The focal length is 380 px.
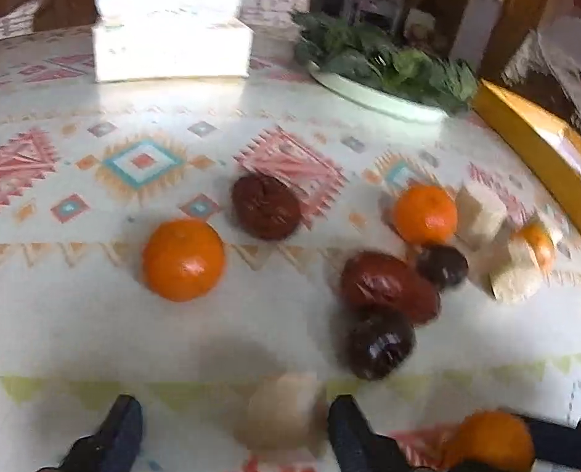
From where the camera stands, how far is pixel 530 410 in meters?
0.145

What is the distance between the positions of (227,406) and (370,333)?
5.7cm

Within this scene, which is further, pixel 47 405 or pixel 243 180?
pixel 243 180

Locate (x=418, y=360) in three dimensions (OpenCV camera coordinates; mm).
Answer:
(57, 52, 152)

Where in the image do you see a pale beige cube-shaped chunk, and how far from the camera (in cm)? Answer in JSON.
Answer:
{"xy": [280, 410], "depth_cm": 10.4}

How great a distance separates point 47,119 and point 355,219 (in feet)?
0.765

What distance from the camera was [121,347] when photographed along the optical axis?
0.414 ft

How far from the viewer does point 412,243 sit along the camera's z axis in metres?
0.198

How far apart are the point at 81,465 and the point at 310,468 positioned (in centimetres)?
7.8

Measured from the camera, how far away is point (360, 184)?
9.43 inches

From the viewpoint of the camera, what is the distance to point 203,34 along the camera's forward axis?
0.291 metres

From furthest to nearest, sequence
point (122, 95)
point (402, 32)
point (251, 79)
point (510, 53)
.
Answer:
1. point (402, 32)
2. point (510, 53)
3. point (251, 79)
4. point (122, 95)

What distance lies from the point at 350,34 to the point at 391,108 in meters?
0.094

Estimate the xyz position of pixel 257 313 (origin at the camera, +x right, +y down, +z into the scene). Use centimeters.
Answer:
(-1.3, 3.1, 15.1)

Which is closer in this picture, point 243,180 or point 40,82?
point 243,180

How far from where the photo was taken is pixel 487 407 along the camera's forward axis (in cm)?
14.2

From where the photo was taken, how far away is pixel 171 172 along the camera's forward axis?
20.8 centimetres

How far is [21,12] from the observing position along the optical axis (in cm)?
53.8
